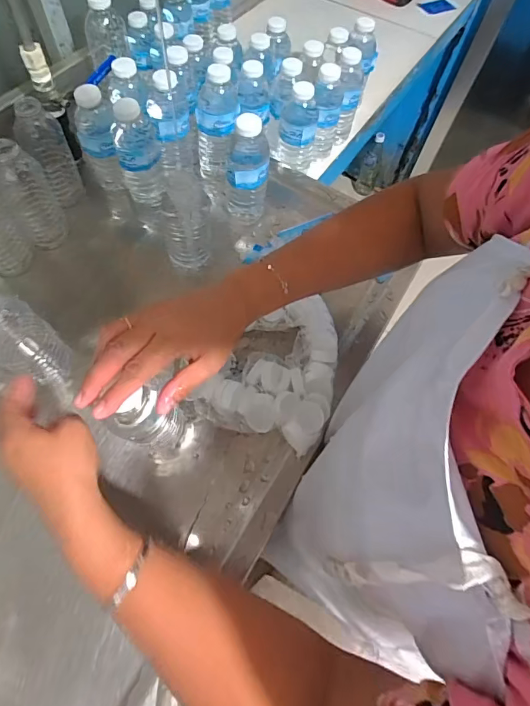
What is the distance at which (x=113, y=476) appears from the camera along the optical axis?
19.60 inches

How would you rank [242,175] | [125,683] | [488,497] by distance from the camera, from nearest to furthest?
[488,497] → [125,683] → [242,175]

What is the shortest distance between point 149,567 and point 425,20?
117.3 centimetres

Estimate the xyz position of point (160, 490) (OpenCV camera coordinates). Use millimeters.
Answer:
(-112, 129, 500)

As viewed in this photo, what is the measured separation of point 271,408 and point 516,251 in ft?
1.003

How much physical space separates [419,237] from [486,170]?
9.5 cm

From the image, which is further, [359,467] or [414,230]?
[414,230]

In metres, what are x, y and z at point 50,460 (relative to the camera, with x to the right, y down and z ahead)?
(-0.165, 0.074, 0.356)

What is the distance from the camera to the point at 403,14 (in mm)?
862

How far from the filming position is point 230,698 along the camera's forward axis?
1.080ft

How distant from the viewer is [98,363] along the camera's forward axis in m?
0.334

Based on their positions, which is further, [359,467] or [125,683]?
[125,683]

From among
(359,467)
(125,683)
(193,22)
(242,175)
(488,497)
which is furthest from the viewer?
(193,22)

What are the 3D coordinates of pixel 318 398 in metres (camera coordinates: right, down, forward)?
(0.057, 0.037, 0.504)

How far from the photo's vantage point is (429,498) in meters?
0.251

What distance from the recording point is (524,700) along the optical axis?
207 millimetres

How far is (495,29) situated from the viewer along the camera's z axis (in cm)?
100.9

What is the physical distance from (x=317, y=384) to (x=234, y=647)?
24.1 cm

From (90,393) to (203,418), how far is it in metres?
0.190

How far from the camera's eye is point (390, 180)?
1648 millimetres

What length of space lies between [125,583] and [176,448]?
0.176 metres

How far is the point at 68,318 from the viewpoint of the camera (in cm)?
60.1

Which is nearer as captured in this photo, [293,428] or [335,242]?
[335,242]
